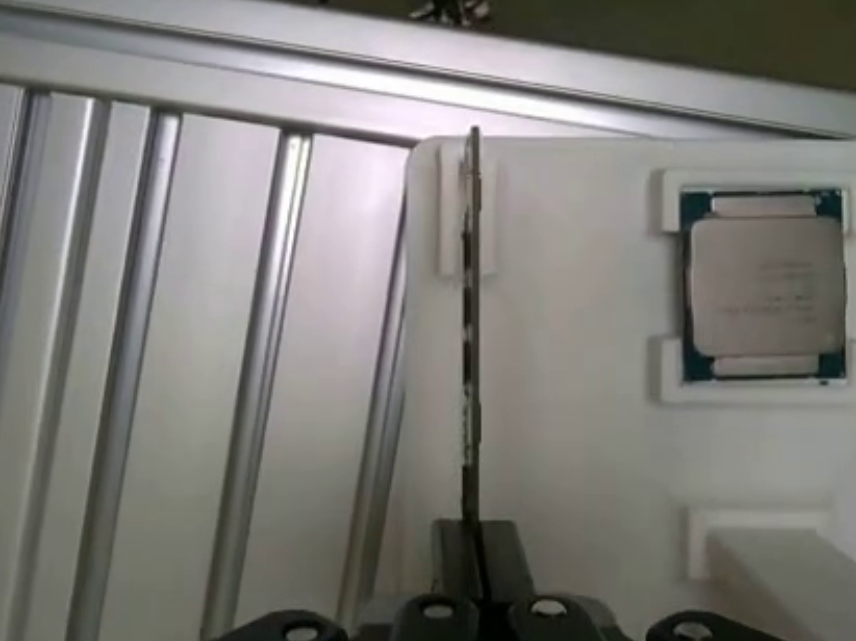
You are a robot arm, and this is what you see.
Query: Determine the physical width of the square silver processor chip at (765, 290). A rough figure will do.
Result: The breadth of the square silver processor chip at (765, 290) is about 4 cm.
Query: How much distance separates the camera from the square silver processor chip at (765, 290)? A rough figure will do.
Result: The square silver processor chip at (765, 290) sits 23 cm from the camera.
